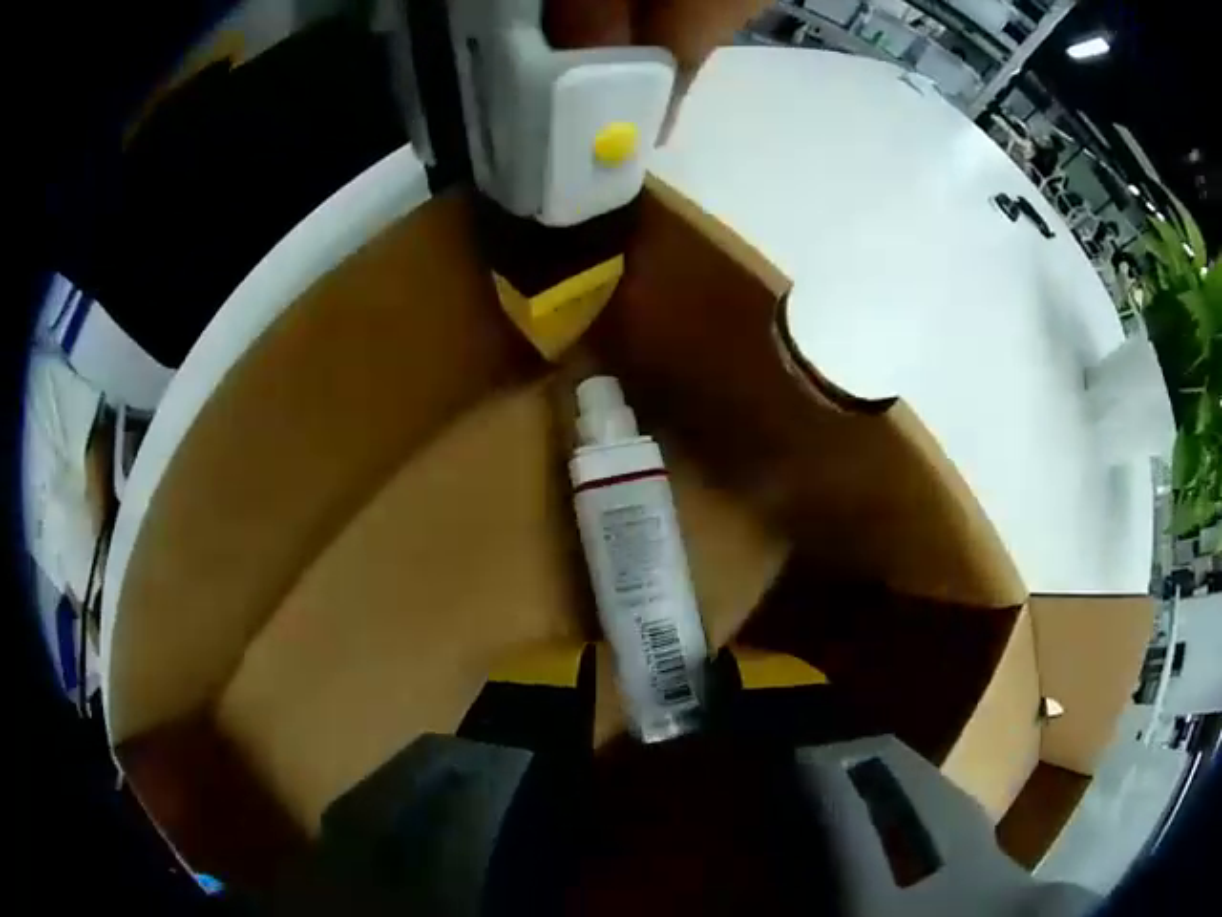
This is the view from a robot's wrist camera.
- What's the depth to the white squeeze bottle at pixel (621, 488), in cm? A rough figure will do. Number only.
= 12
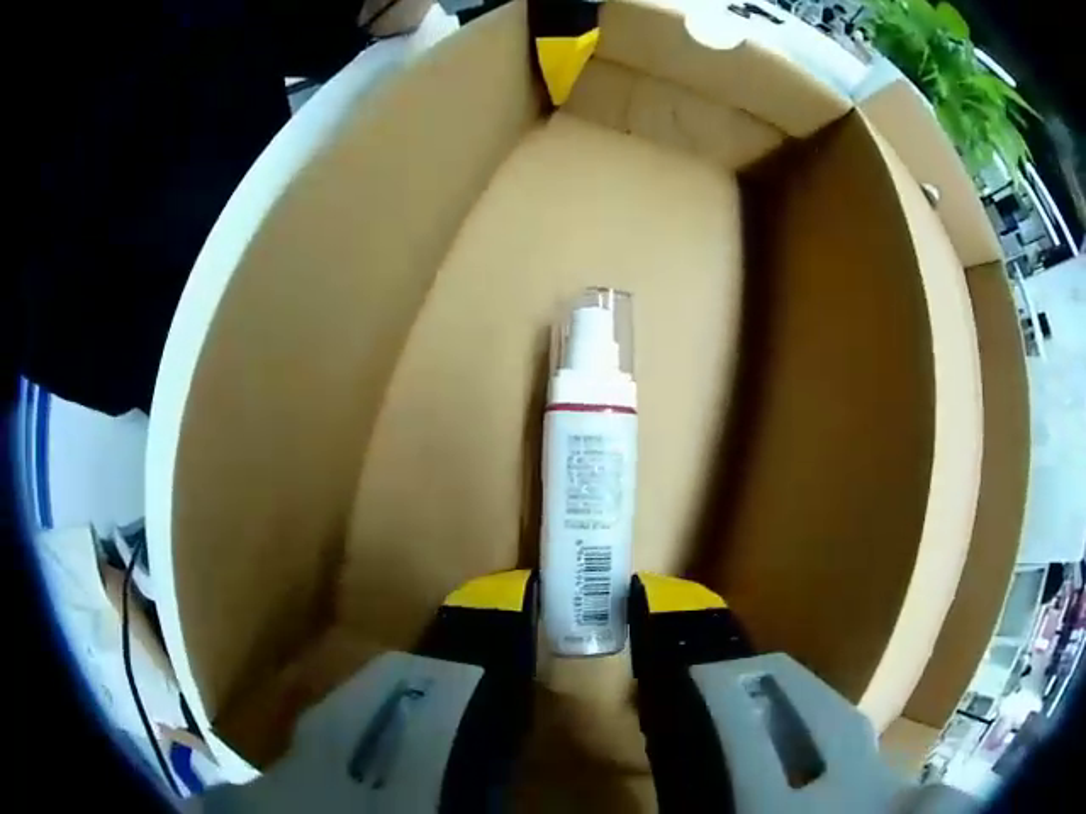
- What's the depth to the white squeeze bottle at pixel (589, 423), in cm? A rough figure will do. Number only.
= 11
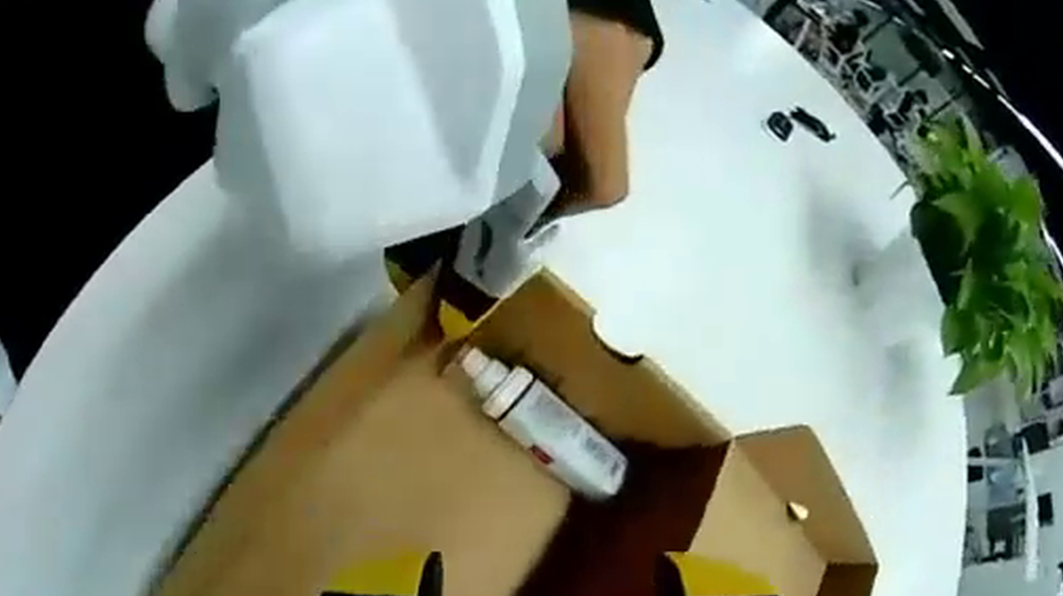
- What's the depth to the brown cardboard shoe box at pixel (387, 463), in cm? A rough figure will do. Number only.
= 23
